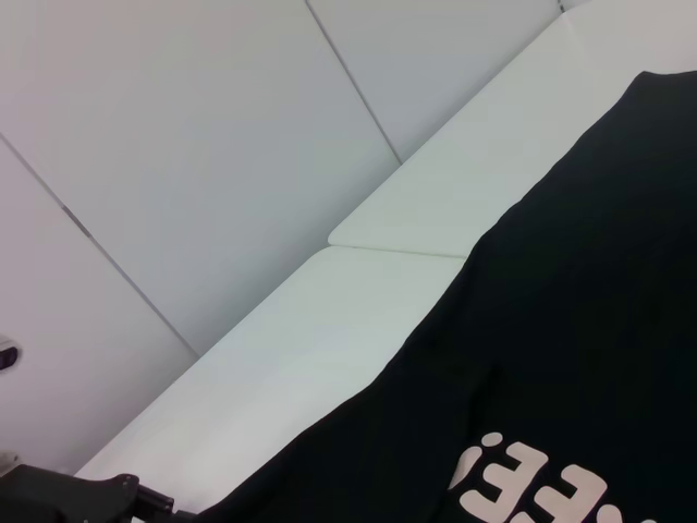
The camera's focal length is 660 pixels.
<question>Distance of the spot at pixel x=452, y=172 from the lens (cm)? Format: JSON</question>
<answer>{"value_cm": 81.2}</answer>
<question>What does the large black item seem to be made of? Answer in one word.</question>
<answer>Fabric</answer>
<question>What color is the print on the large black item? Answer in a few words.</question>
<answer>Pale pinkish white</answer>
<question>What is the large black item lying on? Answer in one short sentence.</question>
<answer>It is lying on a smooth white surface with a seam across it.</answer>
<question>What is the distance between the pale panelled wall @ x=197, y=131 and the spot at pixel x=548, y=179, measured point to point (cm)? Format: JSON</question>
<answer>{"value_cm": 41.9}</answer>
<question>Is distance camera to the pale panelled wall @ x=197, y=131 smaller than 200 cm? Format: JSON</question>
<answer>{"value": true}</answer>
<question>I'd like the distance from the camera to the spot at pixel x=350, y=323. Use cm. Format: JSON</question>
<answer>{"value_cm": 65.2}</answer>
